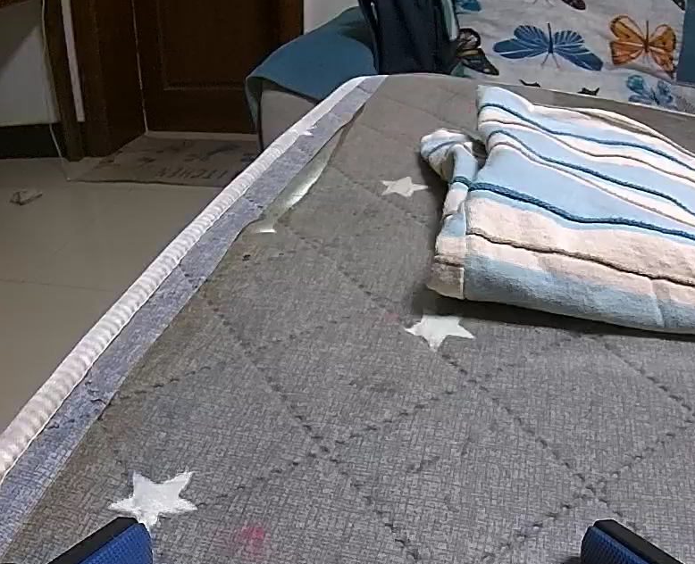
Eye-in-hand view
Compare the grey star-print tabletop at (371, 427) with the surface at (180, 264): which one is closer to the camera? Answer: Of the grey star-print tabletop at (371, 427) and the surface at (180, 264), the camera is closer to the grey star-print tabletop at (371, 427).
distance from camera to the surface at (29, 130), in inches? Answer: The z-distance from the camera to the surface at (29, 130) is 97.0 in.
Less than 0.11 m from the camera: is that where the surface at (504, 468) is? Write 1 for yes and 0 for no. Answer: 0
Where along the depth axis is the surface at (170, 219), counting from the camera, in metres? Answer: In camera coordinates, the surface at (170, 219) has a depth of 1.936 m.
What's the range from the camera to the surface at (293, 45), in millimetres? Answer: In camera coordinates, the surface at (293, 45) has a depth of 1352 mm.
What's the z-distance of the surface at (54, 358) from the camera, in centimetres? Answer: The range from the camera to the surface at (54, 358) is 139.4 cm.
